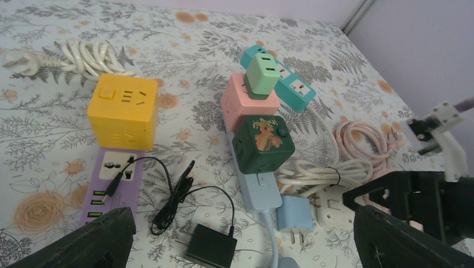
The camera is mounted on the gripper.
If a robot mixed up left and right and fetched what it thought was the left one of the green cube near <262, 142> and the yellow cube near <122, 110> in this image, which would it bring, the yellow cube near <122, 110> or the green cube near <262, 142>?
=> the green cube
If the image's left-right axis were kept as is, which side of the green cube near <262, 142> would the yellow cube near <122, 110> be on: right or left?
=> left
